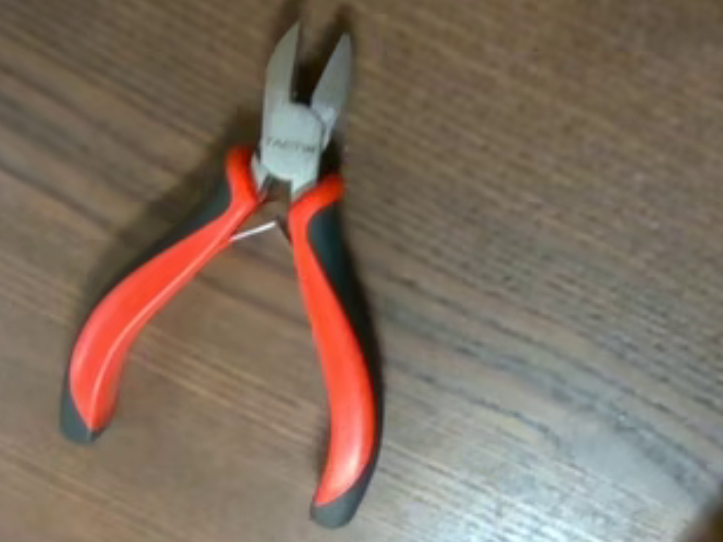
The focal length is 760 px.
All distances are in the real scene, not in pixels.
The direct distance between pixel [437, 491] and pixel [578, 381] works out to 4.4 cm.
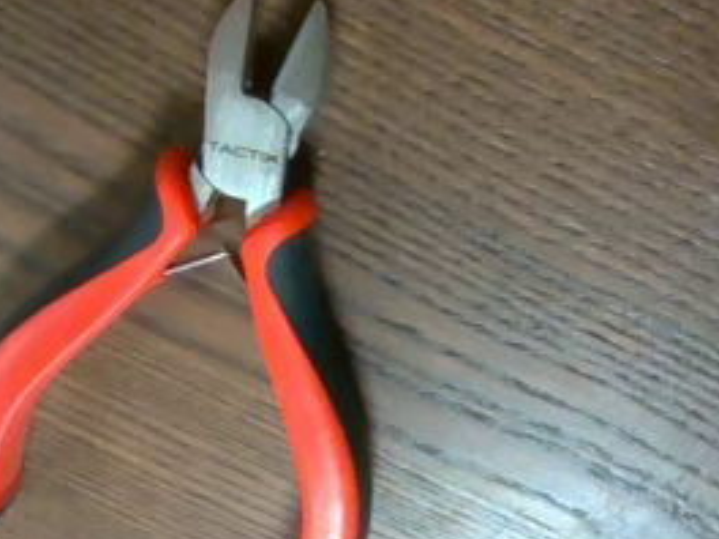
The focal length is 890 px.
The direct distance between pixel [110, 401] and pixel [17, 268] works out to 2.8 cm.
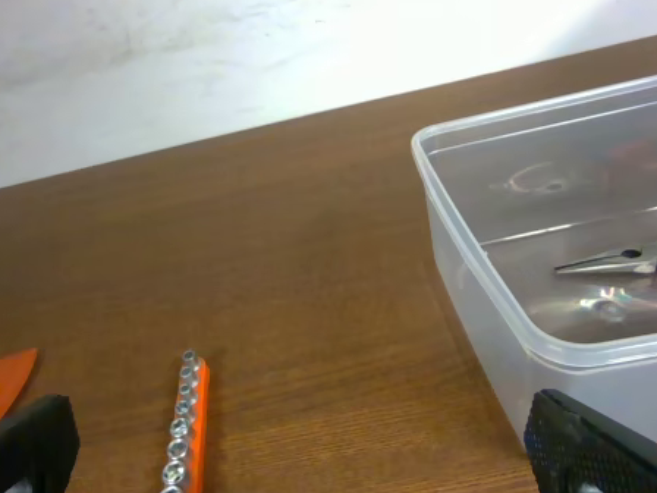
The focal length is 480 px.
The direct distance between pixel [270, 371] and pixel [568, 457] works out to 23.9 cm.
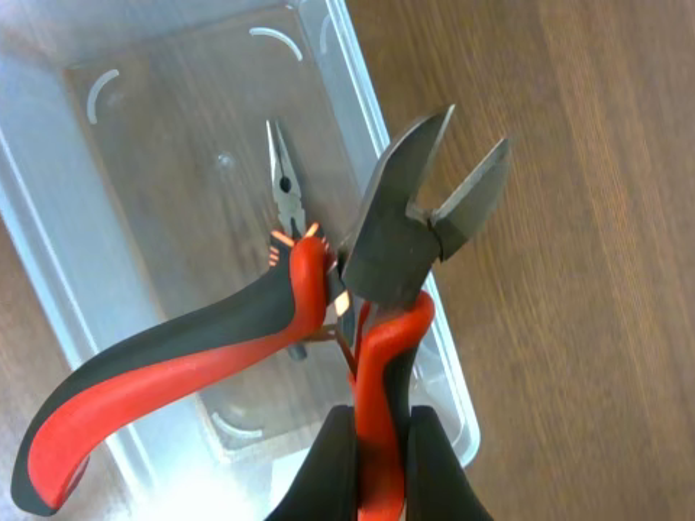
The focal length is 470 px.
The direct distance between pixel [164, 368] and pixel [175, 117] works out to 28.5 cm.
